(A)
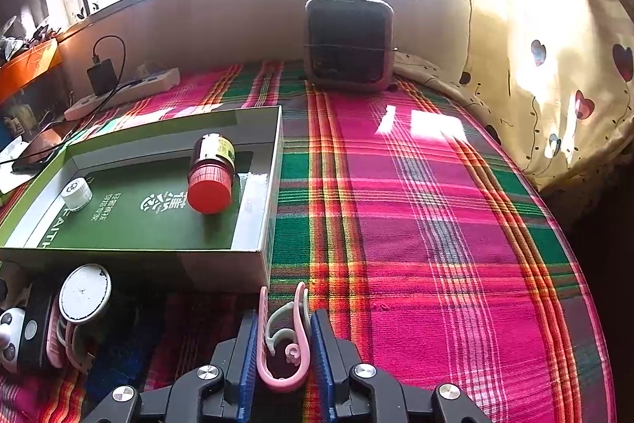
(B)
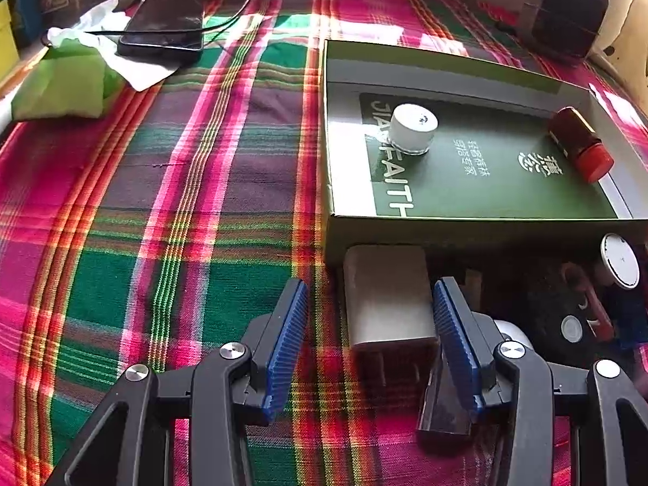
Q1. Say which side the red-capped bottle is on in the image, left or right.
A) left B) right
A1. B

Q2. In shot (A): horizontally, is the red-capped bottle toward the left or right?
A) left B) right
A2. A

